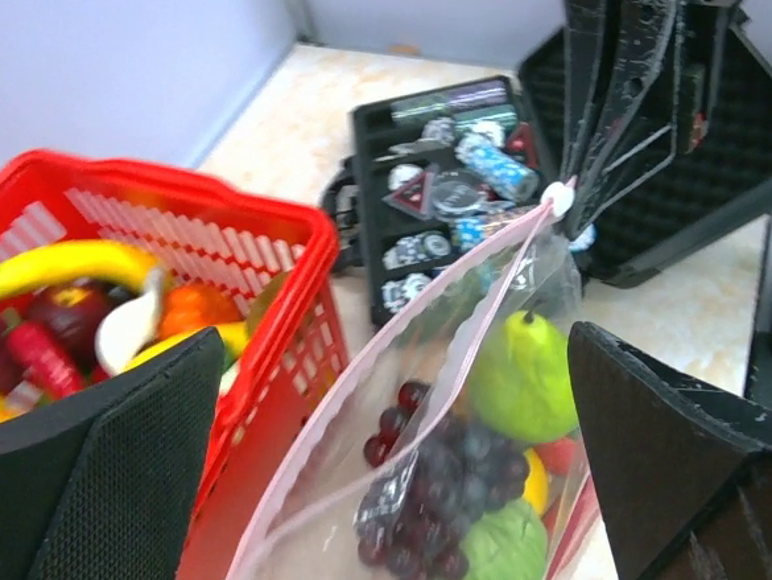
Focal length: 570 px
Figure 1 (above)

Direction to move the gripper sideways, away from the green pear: left.
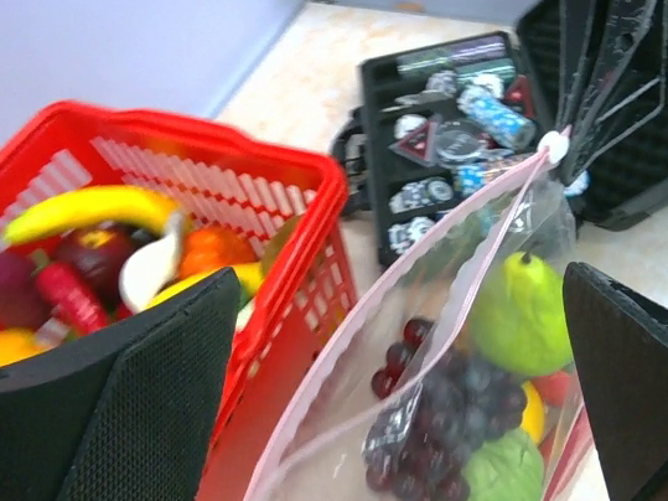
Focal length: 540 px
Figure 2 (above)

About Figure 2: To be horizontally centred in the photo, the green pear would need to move left.
